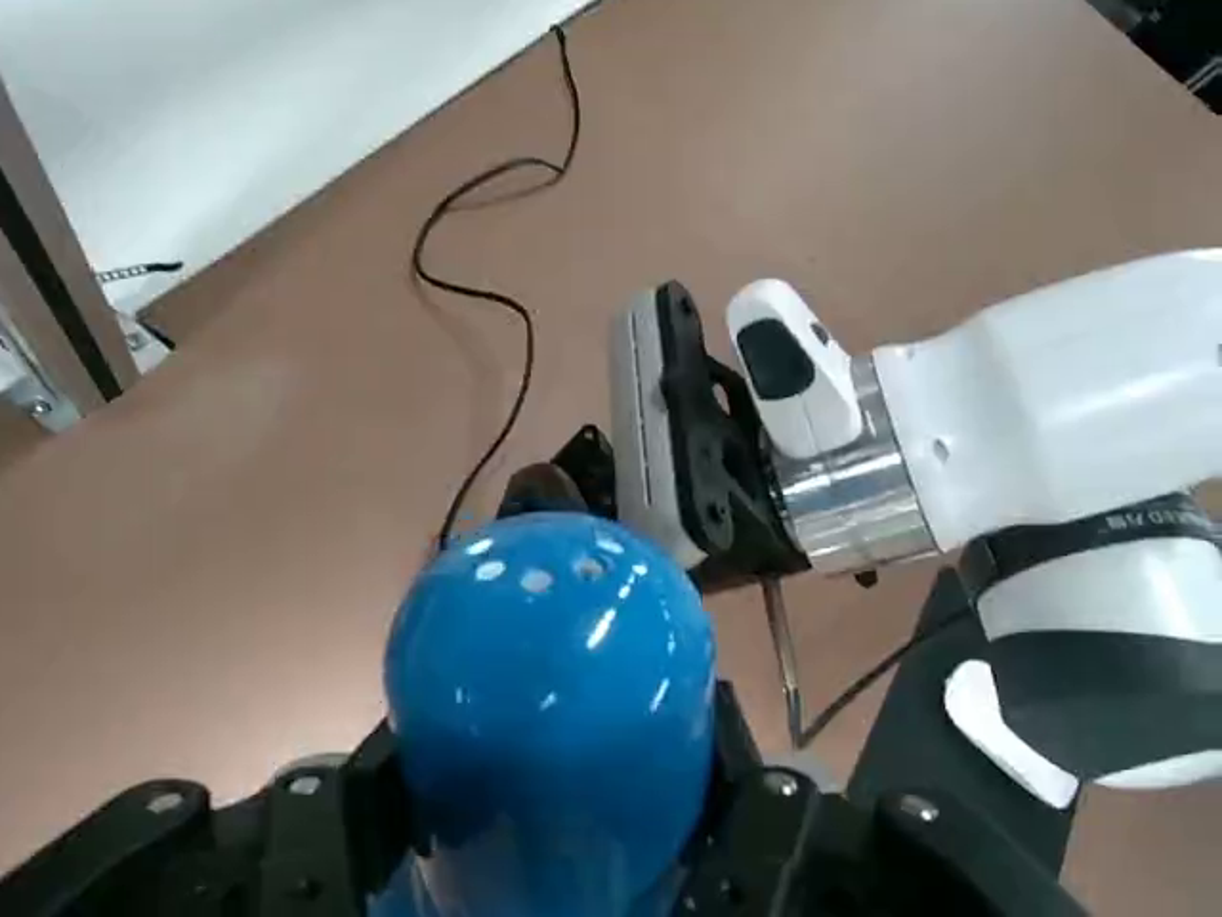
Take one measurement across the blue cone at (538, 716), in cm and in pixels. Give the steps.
Real span ≈ 5.2 cm
Opposite edges: (387, 708), (713, 726)
Apparent span = √((713 − 387)² + (726 − 708)²) = 326 px
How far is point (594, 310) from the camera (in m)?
0.544
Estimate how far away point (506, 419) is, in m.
0.487
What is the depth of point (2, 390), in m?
0.393
